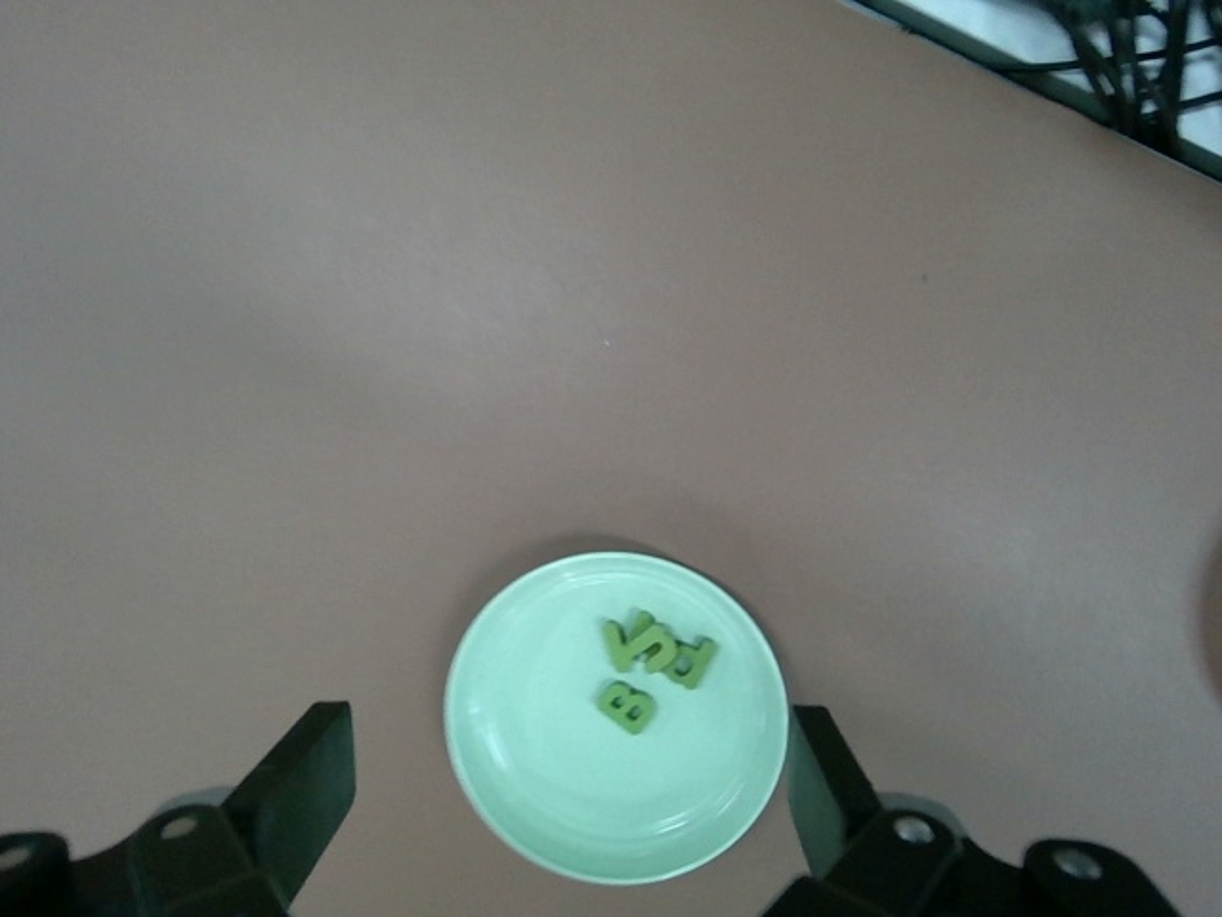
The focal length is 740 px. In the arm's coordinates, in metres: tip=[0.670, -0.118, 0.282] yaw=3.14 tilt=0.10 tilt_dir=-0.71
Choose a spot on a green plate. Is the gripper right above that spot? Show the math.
Green plate: at (604, 803)
Spot straight below the gripper: (633, 562)
Gap right in the picture: about -0.022 m
Gap up in the picture: about -0.154 m
Picture right, in the arm's axes = (cos(yaw), sin(yaw)) = (cos(3.14), sin(3.14)) = (-1.000, 0.002)
Picture up, in the arm's axes = (-sin(yaw), cos(yaw)) = (-0.002, -1.000)
Move = gap right * picture right + gap up * picture up = -0.022 * (-1.000, 0.002) + (-0.154) * (-0.002, -1.000) = (0.022, 0.154) m
New position = tip + move = (0.670, -0.118) + (0.022, 0.154) = (0.692, 0.036) m
Distance to move = sqrt(0.022^2 + 0.154^2) = 0.156 m
Lined up (within 0.02 m)? 0.156 >= 0.02, so no
